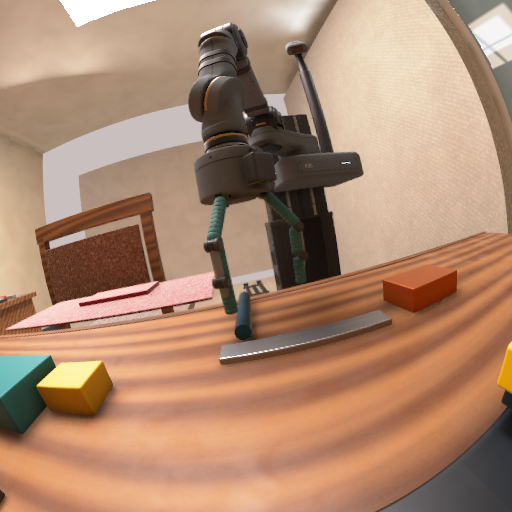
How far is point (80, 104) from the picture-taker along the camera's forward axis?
182.9 cm

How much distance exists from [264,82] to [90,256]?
293.6 cm

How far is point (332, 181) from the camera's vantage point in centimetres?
78.2

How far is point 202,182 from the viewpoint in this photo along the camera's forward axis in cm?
28.8

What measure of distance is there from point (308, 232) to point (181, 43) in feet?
7.096

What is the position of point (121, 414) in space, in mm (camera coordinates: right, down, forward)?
(-109, 128, 142)

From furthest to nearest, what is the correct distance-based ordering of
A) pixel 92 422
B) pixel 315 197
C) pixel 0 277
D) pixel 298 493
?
pixel 0 277 > pixel 315 197 > pixel 92 422 > pixel 298 493

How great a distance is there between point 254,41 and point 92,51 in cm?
153.4

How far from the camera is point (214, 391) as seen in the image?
171 millimetres

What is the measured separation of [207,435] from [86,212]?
959 millimetres

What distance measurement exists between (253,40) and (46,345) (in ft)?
8.772

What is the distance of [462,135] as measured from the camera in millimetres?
709

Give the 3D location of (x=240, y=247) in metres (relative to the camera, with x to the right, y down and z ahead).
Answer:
(-0.291, -0.160, 4.476)

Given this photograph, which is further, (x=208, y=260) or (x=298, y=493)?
(x=208, y=260)

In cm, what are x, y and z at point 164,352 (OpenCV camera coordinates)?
(-10.8, 11.4, 25.3)

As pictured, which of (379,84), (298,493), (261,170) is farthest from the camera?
(379,84)

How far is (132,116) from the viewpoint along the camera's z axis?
8.429 feet

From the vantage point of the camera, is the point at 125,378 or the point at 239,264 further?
the point at 239,264

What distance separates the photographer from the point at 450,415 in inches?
3.29

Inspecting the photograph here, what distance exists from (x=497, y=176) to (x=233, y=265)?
164.78 inches

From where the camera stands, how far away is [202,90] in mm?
270

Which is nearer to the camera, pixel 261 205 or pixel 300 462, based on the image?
pixel 300 462

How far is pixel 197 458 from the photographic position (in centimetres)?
10.2
